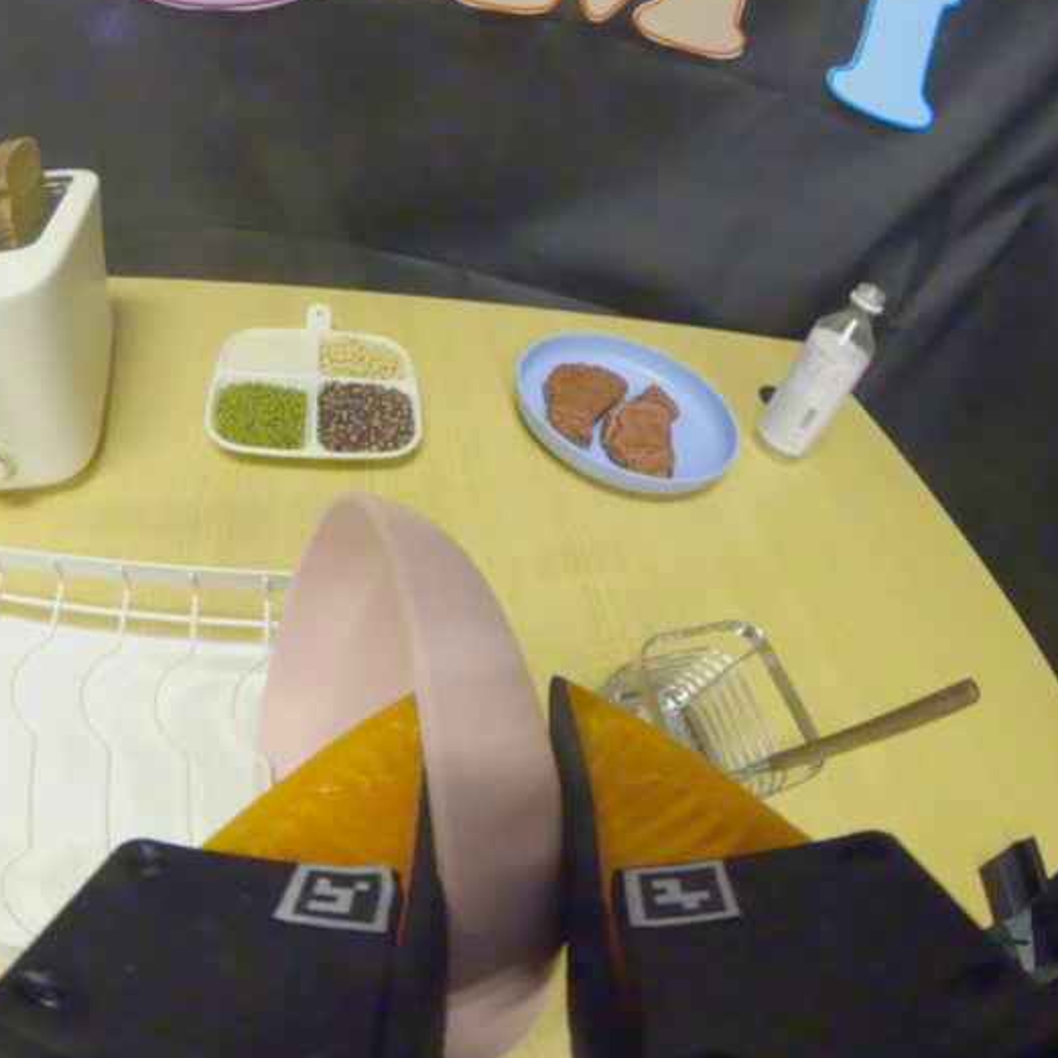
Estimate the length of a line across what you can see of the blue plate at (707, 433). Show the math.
Real size ≈ 21.3 cm
Opposite edges: (517, 379), (737, 452)
Apparent size = √((737 − 517)² + (452 − 379)²) = 232 px
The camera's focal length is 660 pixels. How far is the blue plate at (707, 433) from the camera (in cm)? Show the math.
Depth = focal length × real size ÷ apparent size = 660 × 21.3 ÷ 232 = 60.6 cm
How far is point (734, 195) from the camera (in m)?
0.799
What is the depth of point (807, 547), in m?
0.524
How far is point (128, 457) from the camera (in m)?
0.416
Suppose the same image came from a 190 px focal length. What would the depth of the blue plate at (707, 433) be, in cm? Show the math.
Depth = focal length × real size ÷ apparent size = 190 × 21.3 ÷ 232 = 17.4 cm
